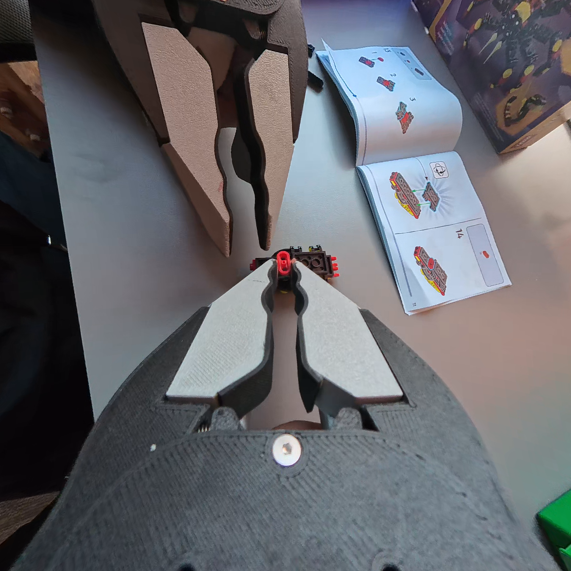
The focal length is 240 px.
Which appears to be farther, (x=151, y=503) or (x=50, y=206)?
(x=50, y=206)

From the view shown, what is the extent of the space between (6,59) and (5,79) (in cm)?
81.9

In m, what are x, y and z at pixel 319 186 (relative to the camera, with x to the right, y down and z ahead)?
(0.029, -0.083, 0.202)

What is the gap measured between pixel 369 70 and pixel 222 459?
29.9 cm

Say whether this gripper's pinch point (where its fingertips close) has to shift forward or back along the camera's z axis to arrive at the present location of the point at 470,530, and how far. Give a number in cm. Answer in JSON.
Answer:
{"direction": "back", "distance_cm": 11.3}

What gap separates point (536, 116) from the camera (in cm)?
20.1

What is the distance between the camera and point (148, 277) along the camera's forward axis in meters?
0.169

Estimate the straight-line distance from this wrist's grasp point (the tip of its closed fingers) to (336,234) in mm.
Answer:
66

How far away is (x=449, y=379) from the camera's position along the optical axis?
0.600 ft

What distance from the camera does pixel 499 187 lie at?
0.228 m

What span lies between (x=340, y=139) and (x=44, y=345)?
11.63 inches

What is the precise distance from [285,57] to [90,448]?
173 millimetres

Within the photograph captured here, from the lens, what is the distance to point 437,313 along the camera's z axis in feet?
0.633

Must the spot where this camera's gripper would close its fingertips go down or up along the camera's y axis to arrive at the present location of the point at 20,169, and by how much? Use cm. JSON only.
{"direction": "up", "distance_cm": 7.9}

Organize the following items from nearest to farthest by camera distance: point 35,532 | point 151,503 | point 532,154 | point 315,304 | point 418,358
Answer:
point 151,503 < point 418,358 < point 315,304 < point 532,154 < point 35,532

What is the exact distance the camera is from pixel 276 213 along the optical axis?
0.479 feet

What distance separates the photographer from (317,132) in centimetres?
21.3

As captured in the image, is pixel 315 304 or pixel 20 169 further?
pixel 20 169

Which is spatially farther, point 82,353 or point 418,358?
point 82,353

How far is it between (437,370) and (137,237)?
244 mm

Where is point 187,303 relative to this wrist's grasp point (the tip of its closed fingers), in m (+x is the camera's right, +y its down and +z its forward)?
(-0.068, 0.026, 0.016)

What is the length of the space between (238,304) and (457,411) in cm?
7.7

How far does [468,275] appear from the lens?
0.667ft

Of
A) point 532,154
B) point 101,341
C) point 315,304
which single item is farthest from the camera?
point 532,154

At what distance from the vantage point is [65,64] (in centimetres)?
19.3

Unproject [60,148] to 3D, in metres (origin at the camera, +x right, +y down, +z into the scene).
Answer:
(-0.168, -0.102, 0.178)

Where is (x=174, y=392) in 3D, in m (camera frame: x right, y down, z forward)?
(-0.030, 0.029, 0.065)
